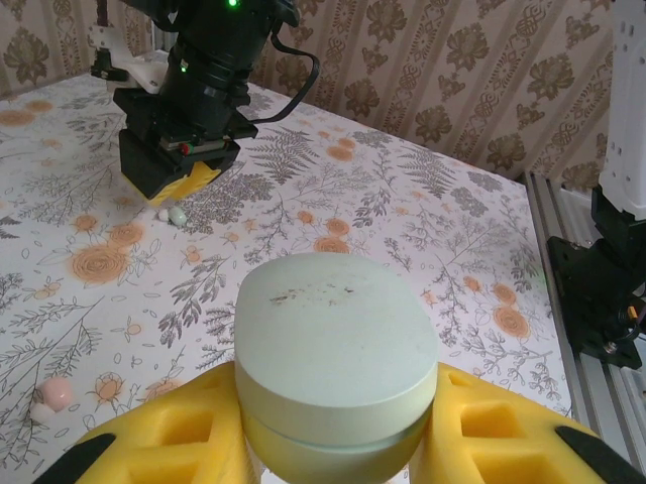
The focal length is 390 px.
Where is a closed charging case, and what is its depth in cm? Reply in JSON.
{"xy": [332, 344], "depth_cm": 6.9}
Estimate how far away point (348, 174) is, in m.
0.551
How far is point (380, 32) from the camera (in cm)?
65.9
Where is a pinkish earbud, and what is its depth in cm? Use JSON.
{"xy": [55, 393], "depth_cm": 24.1}
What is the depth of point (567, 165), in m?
0.692
